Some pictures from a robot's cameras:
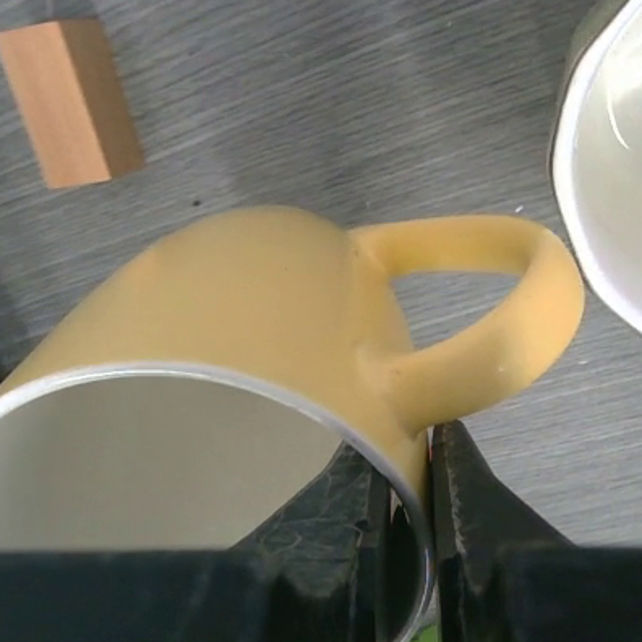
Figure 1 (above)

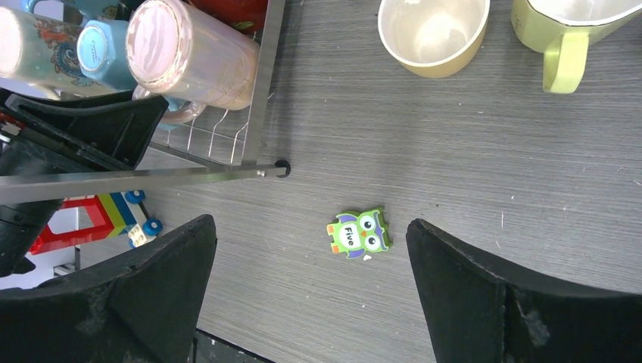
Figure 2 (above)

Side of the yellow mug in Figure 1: left.
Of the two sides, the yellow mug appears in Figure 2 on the right.
